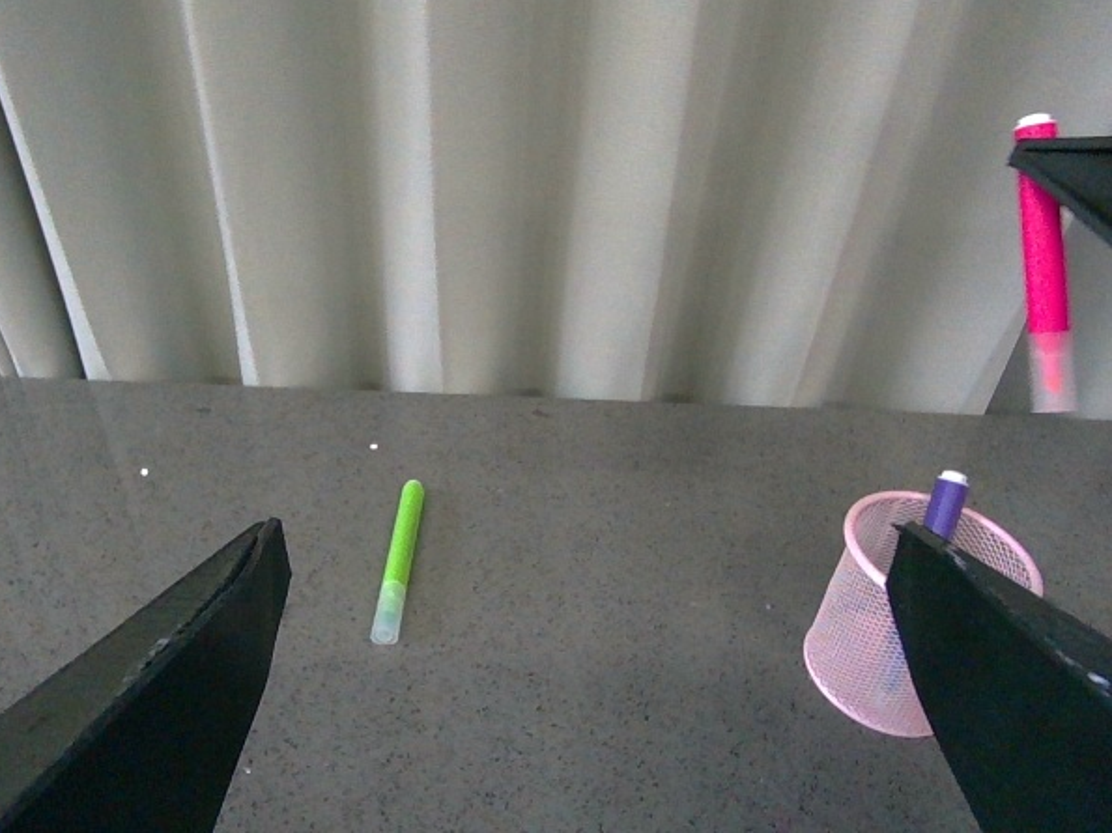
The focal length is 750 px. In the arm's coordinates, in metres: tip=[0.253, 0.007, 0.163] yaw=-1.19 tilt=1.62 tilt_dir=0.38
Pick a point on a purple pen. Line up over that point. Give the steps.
Purple pen: at (948, 497)
Where the gripper would land: below the image
Offset right in the image ≈ 0.222 m
Offset up in the image ≈ 0.237 m
Image right, in the arm's axes = (cos(yaw), sin(yaw)) = (cos(-1.19), sin(-1.19)) = (0.372, -0.928)
Image up, in the arm's axes = (-sin(yaw), cos(yaw)) = (0.928, 0.372)
Move = offset right · image right + offset up · image up = 0.222 · (0.372, -0.928) + 0.237 · (0.928, 0.372) = (0.303, -0.118) m
Target = tip + move = (0.253, 0.007) + (0.303, -0.118) = (0.556, -0.111) m
Distance to move = √(0.303² + (-0.118)²) = 0.325 m
Lined up before the move (within 0.02 m)? 0.325 ≥ 0.02, so no
